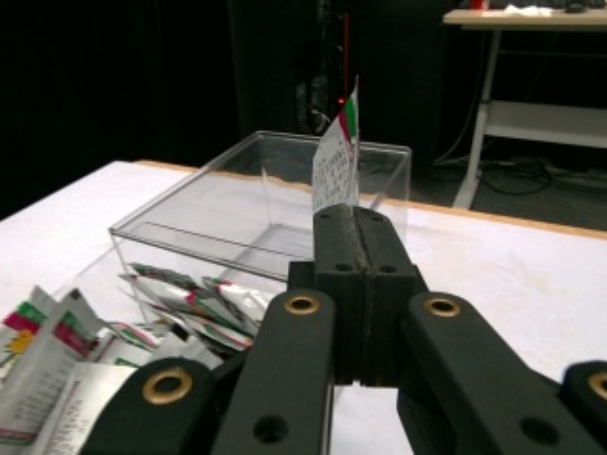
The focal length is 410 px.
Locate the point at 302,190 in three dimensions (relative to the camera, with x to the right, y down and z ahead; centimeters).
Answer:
(0.0, -3.8, 42.0)

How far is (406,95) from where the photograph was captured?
62.96 inches

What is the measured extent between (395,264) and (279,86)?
1547mm

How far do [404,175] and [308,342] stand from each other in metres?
0.294

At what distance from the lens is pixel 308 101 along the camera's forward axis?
5.795ft

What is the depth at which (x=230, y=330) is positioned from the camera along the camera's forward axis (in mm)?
259

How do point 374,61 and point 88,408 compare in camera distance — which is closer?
point 88,408

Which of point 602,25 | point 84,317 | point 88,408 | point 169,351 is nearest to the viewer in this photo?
point 169,351

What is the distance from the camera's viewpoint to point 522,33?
1.598 metres

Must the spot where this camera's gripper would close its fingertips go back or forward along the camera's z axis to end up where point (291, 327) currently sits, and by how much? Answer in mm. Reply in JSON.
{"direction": "back", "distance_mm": 45}

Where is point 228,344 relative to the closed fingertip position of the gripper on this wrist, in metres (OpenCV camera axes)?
(-0.053, 0.058, 0.117)

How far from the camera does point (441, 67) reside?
147.0 cm

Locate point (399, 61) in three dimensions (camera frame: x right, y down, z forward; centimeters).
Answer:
(36.6, -63.2, 155.4)

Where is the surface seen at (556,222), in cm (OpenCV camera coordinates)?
(97.4, -1.8, 155.0)

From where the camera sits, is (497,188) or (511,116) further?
(497,188)

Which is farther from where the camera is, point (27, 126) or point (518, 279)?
point (27, 126)

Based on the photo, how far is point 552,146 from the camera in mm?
1929

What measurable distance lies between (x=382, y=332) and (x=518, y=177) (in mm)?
2044

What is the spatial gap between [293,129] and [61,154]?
806 millimetres

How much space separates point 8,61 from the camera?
113.4cm

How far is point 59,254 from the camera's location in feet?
1.492

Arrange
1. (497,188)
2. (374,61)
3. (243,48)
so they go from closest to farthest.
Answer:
(243,48) → (374,61) → (497,188)

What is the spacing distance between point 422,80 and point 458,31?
278mm

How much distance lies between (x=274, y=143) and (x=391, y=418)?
0.262 meters

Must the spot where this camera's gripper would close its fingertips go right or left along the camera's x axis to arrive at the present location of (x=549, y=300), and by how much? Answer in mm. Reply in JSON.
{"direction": "right", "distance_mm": 196}

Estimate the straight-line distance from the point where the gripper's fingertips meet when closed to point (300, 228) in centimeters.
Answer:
34.0

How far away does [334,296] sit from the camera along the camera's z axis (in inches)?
3.22
